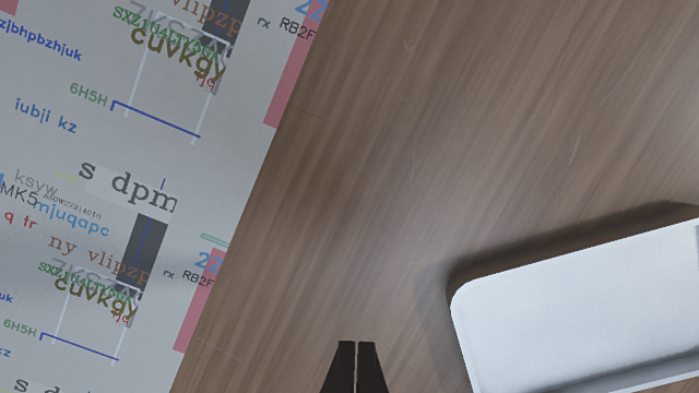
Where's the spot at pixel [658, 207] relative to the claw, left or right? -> right
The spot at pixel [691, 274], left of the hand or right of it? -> right
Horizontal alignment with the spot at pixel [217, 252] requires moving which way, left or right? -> left
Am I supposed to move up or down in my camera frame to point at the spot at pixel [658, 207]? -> up
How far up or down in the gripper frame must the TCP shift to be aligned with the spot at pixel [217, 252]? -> up by 0.011 m
